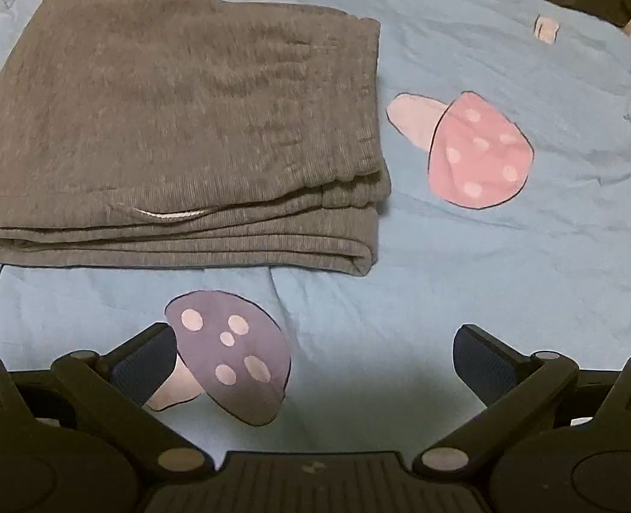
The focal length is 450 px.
Depth estimate for the spot at (421, 136), please.
A. 39.2 centimetres B. 75.5 centimetres
A.
Is the spot at (211, 382) in excess of 40 centimetres from the lens?
A. Yes B. No
B.
Depth reading at the spot at (296, 396)?
A. 16.3 centimetres B. 28.0 centimetres
B.
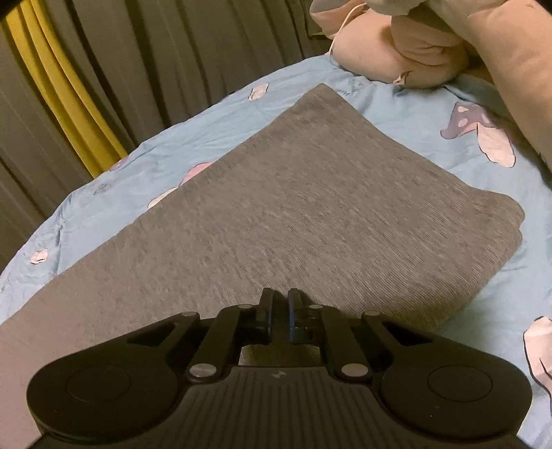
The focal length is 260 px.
Depth estimate for the spot at (363, 244), please.
A. 34.9 centimetres B. 11.7 centimetres C. 16.8 centimetres D. 24.2 centimetres
C.
Is the spot at (373, 201) in excess of 40 centimetres from the lens?
A. No B. Yes
A.
Depth reading at the spot at (130, 117)?
A. 137.4 centimetres B. 95.7 centimetres C. 283.2 centimetres D. 197.3 centimetres
B.
